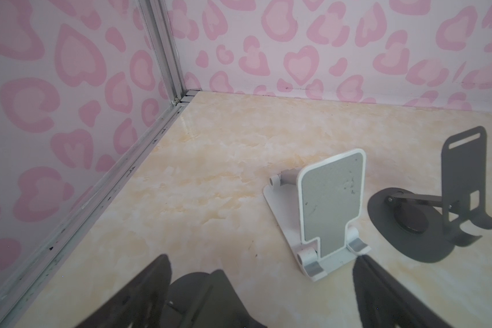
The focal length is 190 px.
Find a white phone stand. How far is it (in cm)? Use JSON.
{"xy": [313, 196], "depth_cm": 14.8}
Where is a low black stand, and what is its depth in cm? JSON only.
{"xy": [404, 216], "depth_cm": 21.8}
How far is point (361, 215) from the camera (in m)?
0.23
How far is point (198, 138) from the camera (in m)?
0.33
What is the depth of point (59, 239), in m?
0.25
